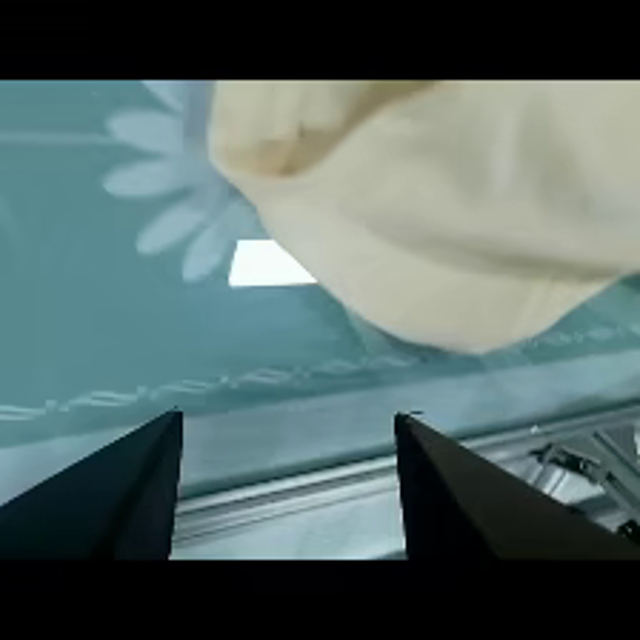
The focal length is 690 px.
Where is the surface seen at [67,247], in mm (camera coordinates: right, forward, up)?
(-78, 231, 28)

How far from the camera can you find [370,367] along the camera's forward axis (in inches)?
13.24

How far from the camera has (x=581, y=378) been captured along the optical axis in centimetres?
43.4

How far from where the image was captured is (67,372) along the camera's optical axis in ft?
0.856

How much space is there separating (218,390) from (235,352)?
0.070 feet

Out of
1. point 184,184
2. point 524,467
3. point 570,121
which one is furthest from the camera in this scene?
point 524,467

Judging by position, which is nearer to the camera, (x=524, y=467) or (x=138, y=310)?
(x=138, y=310)

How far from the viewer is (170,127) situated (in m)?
0.222

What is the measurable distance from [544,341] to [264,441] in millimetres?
170

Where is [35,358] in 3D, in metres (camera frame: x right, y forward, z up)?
(-0.096, 0.251, -0.010)

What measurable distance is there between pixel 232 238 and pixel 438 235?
3.73 inches

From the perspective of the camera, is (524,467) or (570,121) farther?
(524,467)

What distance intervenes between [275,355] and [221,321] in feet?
0.120

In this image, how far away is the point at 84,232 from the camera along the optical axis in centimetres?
23.0

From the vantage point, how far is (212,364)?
0.291m

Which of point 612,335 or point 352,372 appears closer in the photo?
point 352,372

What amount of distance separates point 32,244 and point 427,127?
149 millimetres

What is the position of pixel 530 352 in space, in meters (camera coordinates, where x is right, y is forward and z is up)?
(0.132, 0.389, -0.012)

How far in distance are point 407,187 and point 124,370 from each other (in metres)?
0.134

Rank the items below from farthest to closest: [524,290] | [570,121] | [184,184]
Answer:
[524,290]
[570,121]
[184,184]

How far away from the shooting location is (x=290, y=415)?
0.334m

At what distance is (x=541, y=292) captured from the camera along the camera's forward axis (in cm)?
36.0

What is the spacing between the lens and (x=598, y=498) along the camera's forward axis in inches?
22.89
